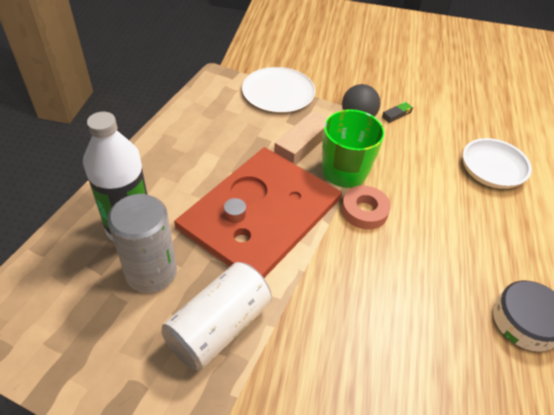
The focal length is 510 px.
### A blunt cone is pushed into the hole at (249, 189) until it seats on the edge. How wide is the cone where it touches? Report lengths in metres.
0.054

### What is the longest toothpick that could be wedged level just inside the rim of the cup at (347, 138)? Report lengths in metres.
0.083

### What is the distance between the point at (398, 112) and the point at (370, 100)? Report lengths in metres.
0.079

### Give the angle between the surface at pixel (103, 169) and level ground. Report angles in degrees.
62

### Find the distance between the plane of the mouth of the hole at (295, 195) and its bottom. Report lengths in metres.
0.006

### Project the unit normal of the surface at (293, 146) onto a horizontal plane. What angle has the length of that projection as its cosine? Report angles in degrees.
89

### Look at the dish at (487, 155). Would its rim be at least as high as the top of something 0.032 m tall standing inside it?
Nope

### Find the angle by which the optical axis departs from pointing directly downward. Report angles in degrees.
41

